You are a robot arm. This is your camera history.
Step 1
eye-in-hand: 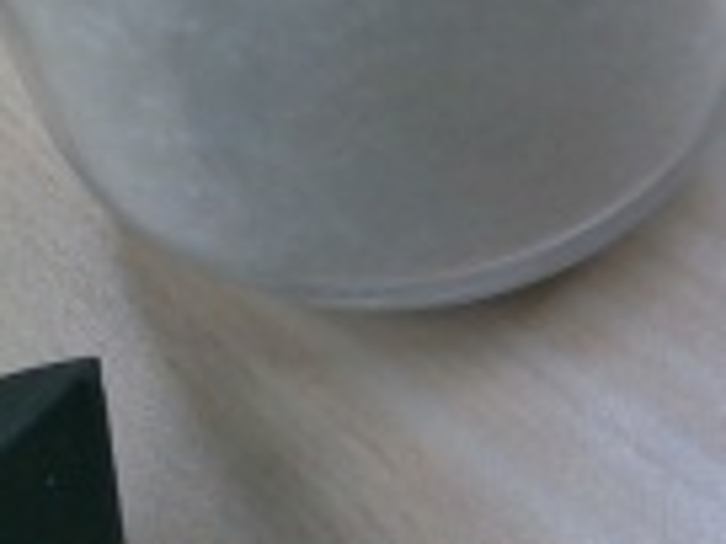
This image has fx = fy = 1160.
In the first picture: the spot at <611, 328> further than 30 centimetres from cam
no
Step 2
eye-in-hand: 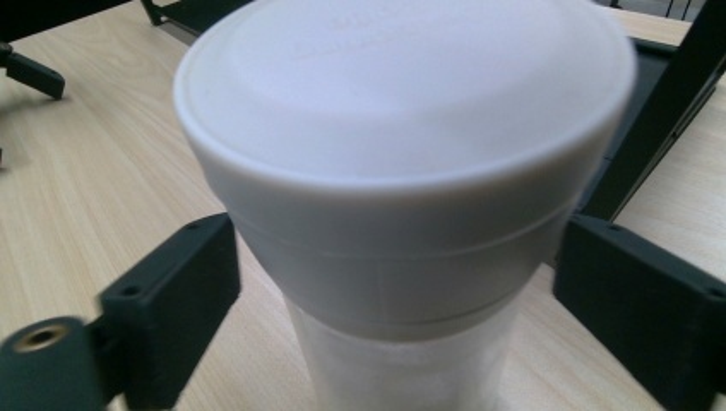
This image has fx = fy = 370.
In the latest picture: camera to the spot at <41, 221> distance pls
22 centimetres
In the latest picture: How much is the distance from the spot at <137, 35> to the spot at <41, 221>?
29 centimetres
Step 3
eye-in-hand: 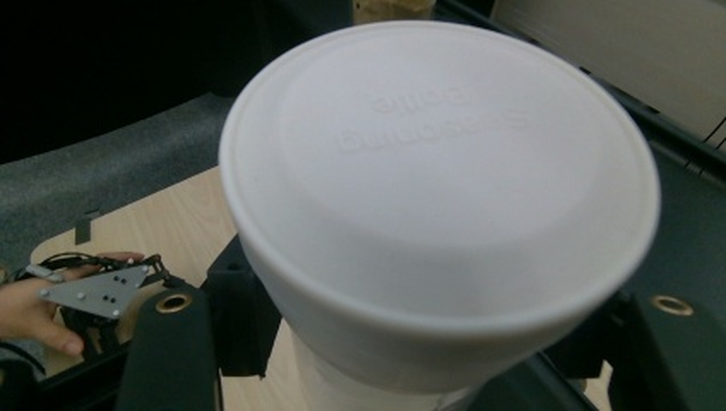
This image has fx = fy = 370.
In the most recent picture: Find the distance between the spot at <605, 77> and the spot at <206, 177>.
156 centimetres
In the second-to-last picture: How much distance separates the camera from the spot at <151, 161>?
25 centimetres
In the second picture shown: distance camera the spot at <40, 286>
18 centimetres
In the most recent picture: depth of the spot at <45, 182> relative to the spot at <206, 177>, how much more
73 centimetres
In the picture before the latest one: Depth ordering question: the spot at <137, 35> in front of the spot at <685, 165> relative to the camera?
no
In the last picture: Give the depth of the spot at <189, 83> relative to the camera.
129 centimetres
